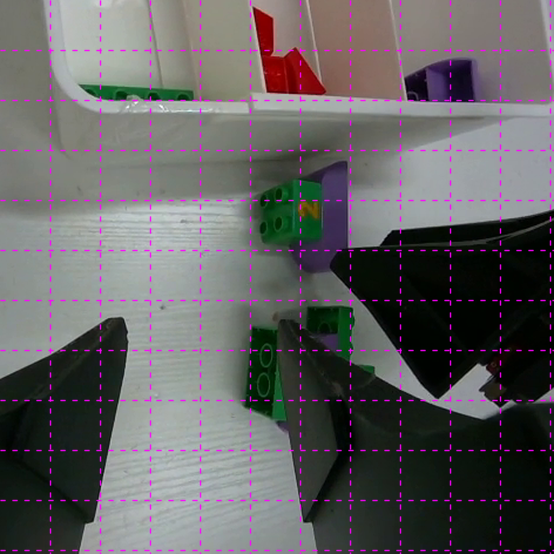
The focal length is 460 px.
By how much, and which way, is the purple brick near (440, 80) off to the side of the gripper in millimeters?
134 millimeters right, more or less.
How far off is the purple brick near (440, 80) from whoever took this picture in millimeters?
Maybe 270 millimeters.
